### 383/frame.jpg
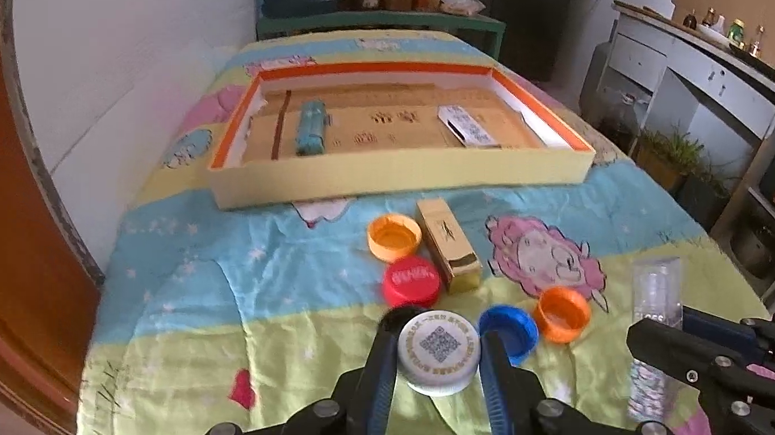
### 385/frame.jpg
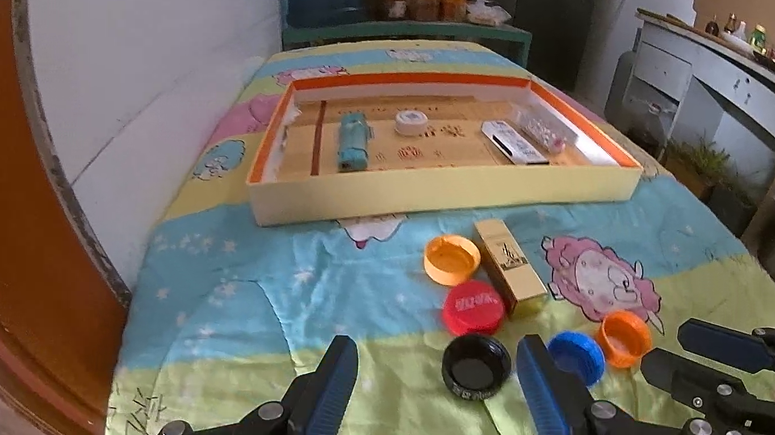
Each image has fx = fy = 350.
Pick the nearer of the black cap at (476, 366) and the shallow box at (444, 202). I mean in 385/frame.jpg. The black cap.
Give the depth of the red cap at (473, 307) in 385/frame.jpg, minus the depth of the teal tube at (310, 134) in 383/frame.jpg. -92 mm.
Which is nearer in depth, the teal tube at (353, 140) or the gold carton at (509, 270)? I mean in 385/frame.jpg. The gold carton.
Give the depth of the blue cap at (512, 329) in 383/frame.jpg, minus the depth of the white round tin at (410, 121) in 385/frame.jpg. -125 mm.
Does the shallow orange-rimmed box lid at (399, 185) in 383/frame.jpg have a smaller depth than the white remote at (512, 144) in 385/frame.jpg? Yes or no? Yes.
